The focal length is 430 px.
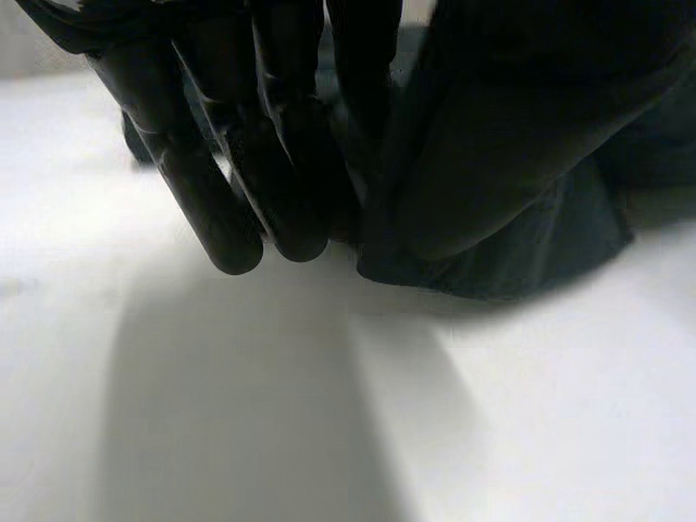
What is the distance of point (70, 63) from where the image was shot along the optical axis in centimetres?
61.3

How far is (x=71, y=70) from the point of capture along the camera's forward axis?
61.7 centimetres

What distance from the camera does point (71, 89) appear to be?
1.695ft
